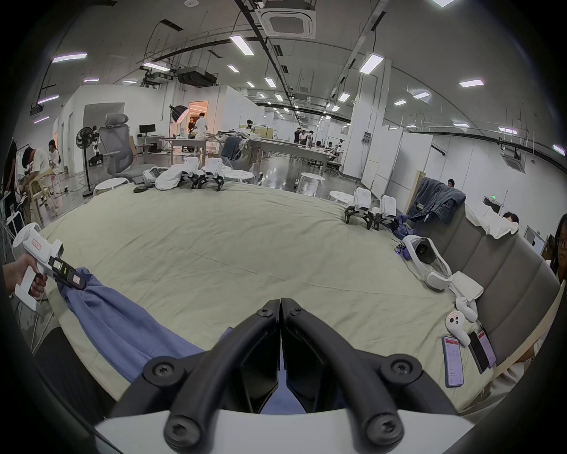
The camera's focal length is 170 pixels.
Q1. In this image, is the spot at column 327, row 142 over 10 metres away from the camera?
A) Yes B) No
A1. B) No

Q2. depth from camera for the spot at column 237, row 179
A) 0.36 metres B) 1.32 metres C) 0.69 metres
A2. B) 1.32 metres

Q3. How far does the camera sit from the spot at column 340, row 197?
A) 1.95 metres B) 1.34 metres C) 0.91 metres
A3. B) 1.34 metres

